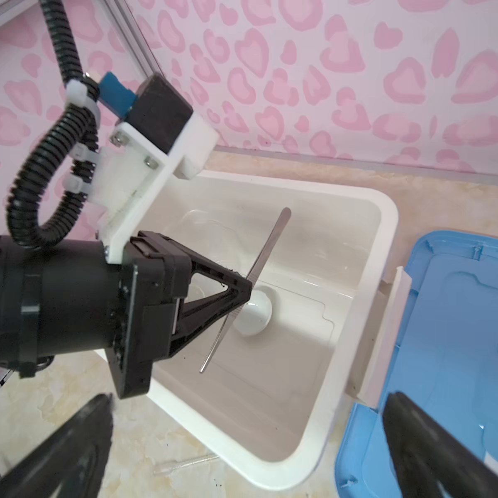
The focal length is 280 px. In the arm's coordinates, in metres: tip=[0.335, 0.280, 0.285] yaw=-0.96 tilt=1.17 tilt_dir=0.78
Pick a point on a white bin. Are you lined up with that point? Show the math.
White bin: at (383, 250)
Spot straight below the gripper: (305, 443)
Offset right in the image ~ 0.079 m
Offset up in the image ~ 0.118 m
Image right, in the arm's axes = (cos(yaw), sin(yaw)) = (cos(-0.96), sin(-0.96)) = (0.574, -0.819)
Image up, in the arm's axes = (-sin(yaw), cos(yaw)) = (0.819, 0.574)
Move = offset right * image right + offset up * image up = 0.079 * (0.574, -0.819) + 0.118 * (0.819, 0.574) = (0.142, 0.003) m
Target = tip + move = (0.335, 0.280) + (0.142, 0.003) = (0.477, 0.283) m
Distance to move = sqrt(0.142**2 + 0.003**2) = 0.142 m
Lined up (within 0.02 m)? 0.142 >= 0.02, so no
